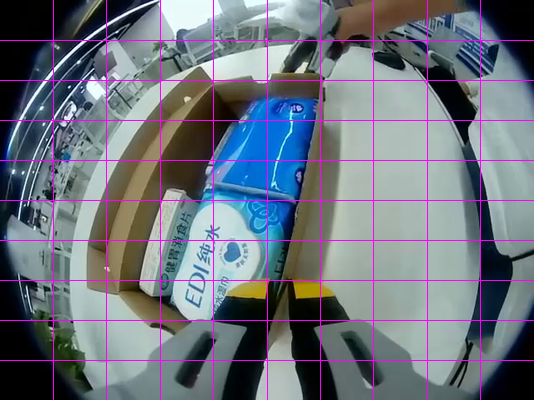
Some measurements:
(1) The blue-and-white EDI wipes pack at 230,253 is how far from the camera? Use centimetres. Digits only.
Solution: 12.9
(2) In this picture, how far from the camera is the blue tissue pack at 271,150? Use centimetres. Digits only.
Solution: 16.2
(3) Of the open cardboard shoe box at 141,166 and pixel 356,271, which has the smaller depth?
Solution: pixel 356,271
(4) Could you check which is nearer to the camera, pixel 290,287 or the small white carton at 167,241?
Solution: pixel 290,287
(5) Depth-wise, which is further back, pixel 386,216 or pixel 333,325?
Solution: pixel 386,216
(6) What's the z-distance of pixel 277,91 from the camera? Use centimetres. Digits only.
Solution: 19.1
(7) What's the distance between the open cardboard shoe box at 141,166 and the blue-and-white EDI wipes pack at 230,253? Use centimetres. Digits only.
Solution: 21.9
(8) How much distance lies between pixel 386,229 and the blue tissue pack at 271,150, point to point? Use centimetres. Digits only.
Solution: 15.1
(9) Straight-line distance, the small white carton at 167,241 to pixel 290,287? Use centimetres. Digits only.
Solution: 12.6
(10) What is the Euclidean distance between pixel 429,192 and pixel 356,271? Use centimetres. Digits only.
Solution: 14.6
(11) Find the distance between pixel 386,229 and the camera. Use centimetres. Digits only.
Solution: 16.8
